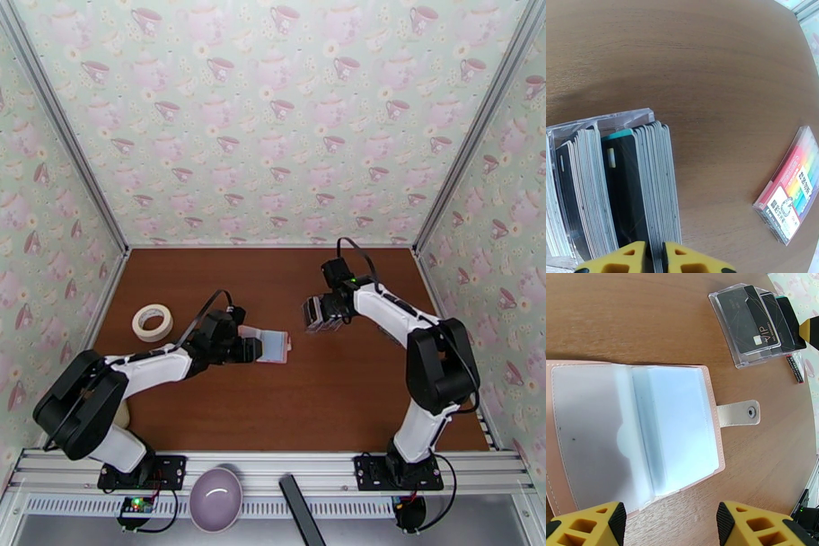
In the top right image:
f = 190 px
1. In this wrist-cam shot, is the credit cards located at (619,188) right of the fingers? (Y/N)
N.
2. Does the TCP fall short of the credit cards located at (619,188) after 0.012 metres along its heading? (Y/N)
Y.
